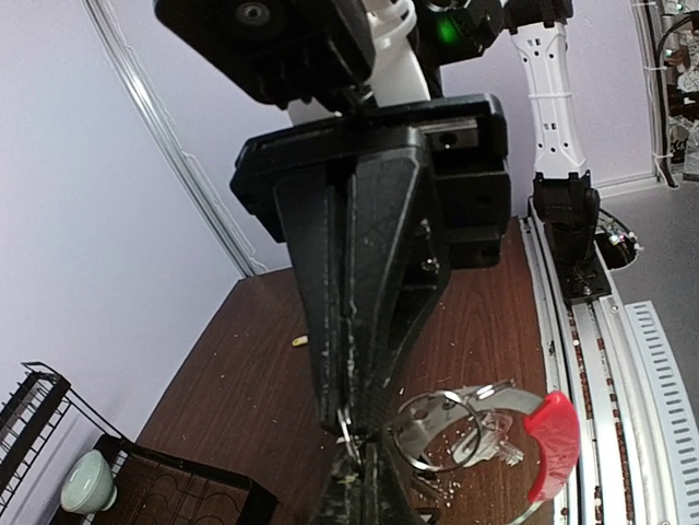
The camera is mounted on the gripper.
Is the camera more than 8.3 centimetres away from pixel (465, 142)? yes
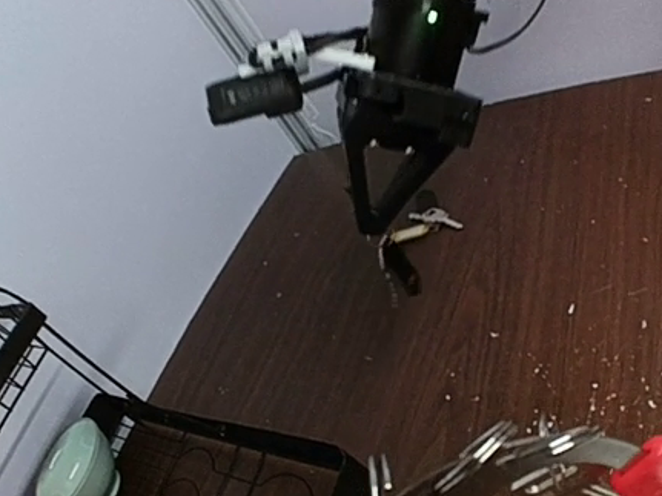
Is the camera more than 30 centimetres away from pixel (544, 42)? yes
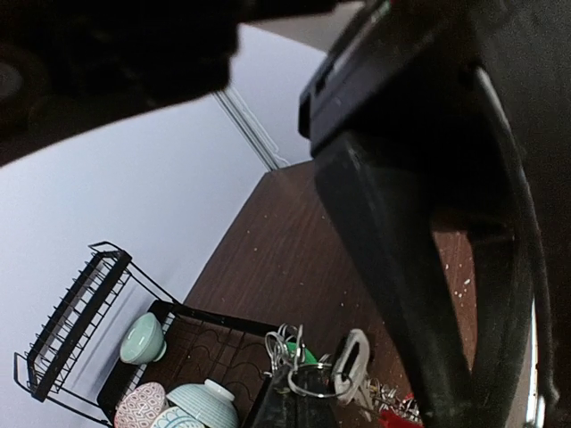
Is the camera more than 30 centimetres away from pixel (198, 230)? yes
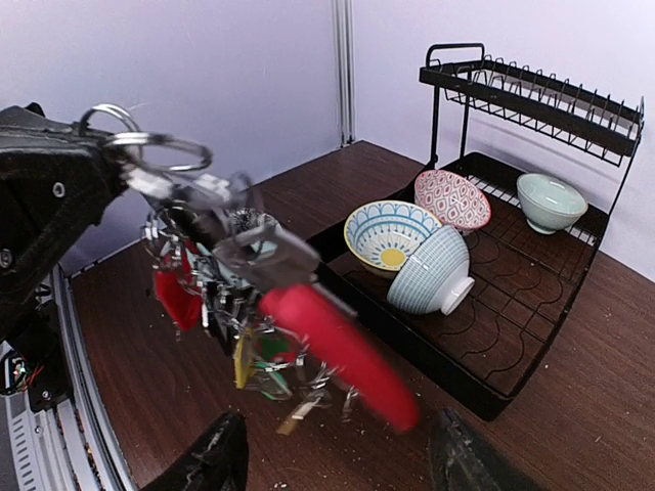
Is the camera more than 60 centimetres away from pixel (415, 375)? no
